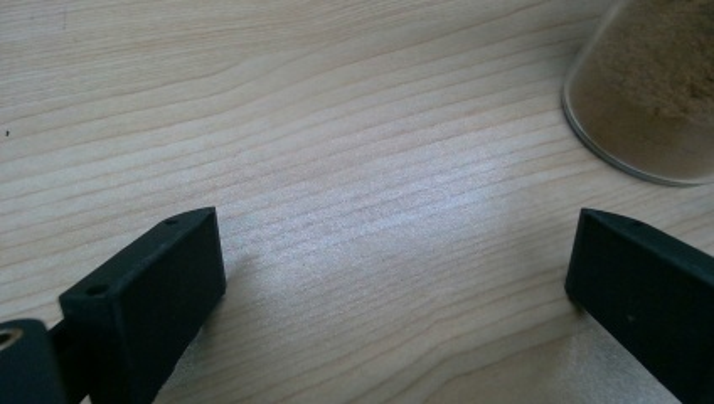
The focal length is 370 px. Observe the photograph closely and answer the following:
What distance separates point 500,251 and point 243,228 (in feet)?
0.156

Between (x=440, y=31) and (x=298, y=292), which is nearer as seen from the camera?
(x=298, y=292)

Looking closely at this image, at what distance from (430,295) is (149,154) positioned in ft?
0.196

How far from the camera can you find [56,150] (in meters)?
0.070

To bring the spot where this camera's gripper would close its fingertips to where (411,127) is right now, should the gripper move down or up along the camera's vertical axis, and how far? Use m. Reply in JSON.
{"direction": "up", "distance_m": 0.024}

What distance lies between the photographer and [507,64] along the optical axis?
8.9cm

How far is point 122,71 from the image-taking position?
80 mm

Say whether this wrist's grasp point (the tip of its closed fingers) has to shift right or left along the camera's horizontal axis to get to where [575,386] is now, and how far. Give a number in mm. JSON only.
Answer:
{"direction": "right", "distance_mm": 26}

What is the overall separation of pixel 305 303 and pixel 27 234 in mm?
49

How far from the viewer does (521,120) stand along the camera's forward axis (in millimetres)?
82

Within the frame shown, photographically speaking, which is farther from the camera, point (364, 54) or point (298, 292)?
point (364, 54)

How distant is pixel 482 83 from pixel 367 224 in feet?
0.150

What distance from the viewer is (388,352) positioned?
0.193ft

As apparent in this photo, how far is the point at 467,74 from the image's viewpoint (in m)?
0.086

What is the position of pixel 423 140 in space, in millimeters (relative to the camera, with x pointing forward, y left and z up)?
(77, -14, 13)

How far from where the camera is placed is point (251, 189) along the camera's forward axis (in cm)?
7.0

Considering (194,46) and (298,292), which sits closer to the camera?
(298,292)

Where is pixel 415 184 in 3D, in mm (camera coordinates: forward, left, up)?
(73, -11, 4)

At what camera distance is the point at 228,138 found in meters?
0.074

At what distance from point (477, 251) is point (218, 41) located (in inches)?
2.94

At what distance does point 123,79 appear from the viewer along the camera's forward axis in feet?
0.259

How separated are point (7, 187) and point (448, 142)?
8.3cm

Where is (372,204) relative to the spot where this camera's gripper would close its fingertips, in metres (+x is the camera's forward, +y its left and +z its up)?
(-0.043, 0.007, 0.007)

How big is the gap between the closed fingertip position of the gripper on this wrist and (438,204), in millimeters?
43

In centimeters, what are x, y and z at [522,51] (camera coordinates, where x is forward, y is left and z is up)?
(9.1, -4.2, 3.8)
